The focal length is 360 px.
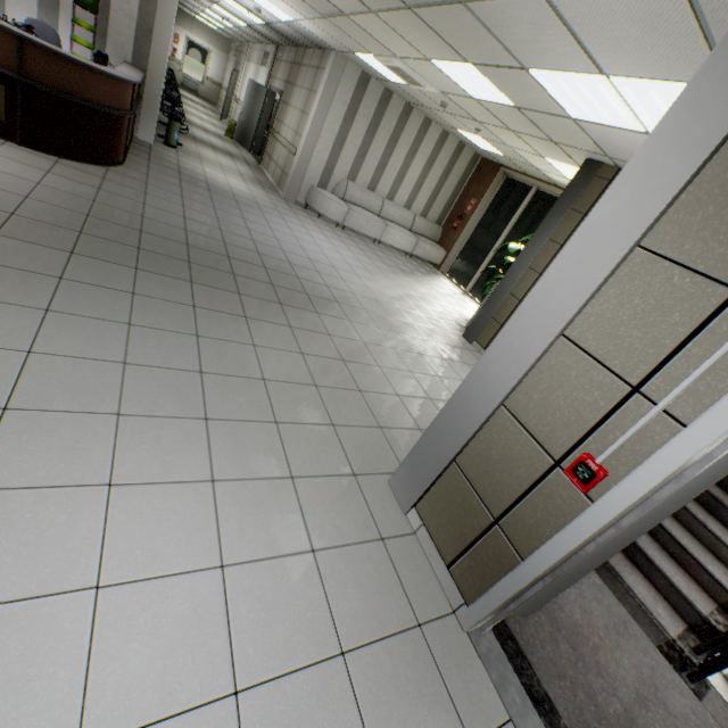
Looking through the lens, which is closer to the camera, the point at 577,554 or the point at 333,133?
the point at 577,554

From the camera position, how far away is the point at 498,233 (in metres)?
10.1

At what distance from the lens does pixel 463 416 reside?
7.53 ft

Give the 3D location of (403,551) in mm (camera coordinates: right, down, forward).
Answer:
(254, 1211, 2355)

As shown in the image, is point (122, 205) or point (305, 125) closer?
point (122, 205)

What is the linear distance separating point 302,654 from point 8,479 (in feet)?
5.12

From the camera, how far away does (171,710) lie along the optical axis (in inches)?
52.2

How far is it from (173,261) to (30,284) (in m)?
1.48

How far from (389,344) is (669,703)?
13.0ft

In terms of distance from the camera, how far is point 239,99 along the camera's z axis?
1606 centimetres

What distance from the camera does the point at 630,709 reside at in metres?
2.20

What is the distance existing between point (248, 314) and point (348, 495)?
226cm

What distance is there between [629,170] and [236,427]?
266 cm

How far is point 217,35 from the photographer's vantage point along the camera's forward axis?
20.0 meters

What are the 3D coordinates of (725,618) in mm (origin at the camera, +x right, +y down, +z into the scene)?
(2767, 1948, 2789)

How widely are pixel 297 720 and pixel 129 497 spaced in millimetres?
1253

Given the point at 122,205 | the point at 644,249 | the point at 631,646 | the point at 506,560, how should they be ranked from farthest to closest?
1. the point at 122,205
2. the point at 631,646
3. the point at 506,560
4. the point at 644,249

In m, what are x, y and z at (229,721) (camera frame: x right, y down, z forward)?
(-0.51, 1.35, 1.37)

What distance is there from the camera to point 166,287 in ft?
11.7

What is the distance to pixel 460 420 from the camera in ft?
7.59

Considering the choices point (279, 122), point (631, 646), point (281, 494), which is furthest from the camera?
point (279, 122)

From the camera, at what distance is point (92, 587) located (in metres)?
1.50

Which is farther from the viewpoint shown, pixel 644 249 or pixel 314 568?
pixel 314 568
